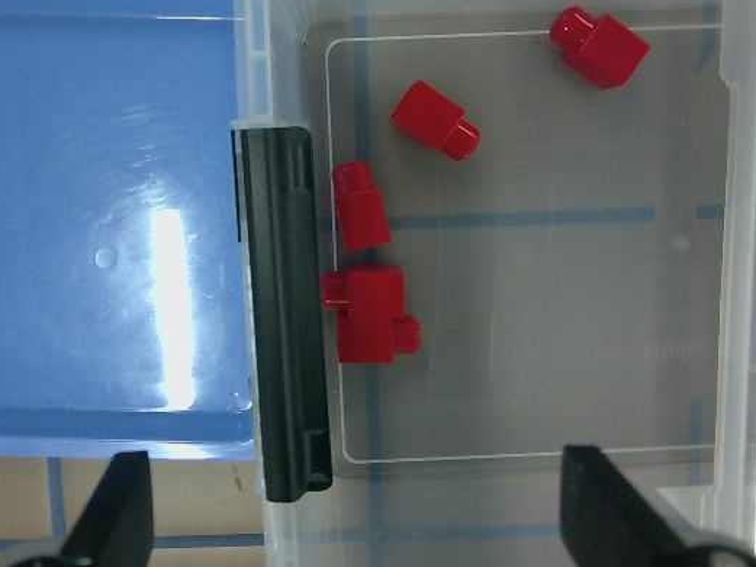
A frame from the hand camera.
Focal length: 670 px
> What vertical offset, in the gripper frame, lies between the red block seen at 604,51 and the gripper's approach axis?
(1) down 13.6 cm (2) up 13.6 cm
2
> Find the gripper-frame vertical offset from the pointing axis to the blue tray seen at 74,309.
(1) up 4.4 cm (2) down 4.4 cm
2
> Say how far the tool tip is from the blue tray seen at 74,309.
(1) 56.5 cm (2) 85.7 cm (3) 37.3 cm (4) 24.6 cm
3
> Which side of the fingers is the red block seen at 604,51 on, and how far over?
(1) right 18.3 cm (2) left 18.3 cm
1
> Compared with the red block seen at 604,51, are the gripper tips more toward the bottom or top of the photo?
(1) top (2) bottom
2
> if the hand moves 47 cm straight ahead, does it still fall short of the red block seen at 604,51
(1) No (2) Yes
1
